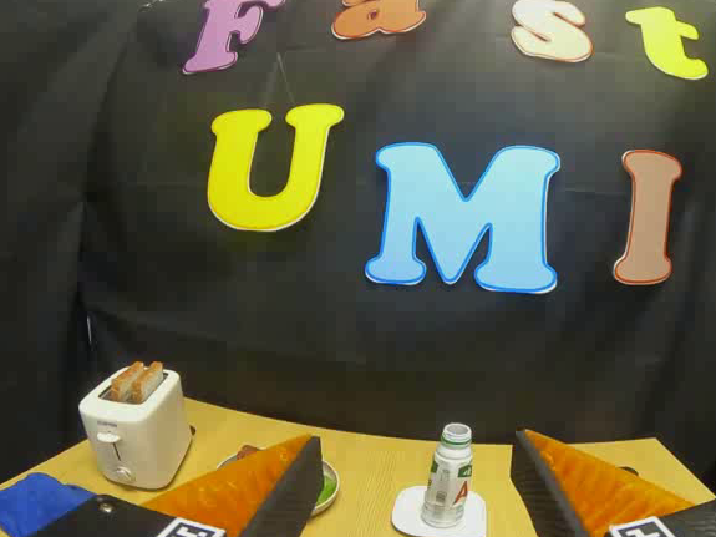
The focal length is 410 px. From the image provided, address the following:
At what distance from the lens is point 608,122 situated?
2.078 feet

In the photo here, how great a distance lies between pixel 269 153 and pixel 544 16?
0.686m

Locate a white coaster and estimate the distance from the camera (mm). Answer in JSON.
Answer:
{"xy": [412, 522], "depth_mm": 483}

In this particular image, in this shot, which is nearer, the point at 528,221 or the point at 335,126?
the point at 528,221

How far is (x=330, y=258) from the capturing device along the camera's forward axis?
31.43 inches

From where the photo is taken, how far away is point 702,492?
1.324 feet

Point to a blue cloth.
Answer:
(30,505)

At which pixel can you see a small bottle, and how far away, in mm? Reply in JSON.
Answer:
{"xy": [447, 475], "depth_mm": 449}

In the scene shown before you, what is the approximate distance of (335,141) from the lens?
78.2 centimetres

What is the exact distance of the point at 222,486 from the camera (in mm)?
100

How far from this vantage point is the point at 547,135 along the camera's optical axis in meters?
0.670

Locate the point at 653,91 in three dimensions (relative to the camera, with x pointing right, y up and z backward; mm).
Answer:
(579, 429, -596)

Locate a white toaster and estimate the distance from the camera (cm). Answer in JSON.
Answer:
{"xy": [133, 427], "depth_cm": 48.9}

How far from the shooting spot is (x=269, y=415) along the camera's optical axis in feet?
2.884

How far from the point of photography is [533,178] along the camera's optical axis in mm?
676

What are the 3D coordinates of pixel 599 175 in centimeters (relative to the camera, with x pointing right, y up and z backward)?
(44.3, 20.7, -64.8)

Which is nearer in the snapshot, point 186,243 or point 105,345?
point 186,243

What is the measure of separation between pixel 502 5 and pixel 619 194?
537 millimetres

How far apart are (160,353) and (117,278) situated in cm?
25.6

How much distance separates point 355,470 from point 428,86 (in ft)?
2.775

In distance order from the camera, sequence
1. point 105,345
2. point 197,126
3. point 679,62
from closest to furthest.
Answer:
point 679,62
point 197,126
point 105,345
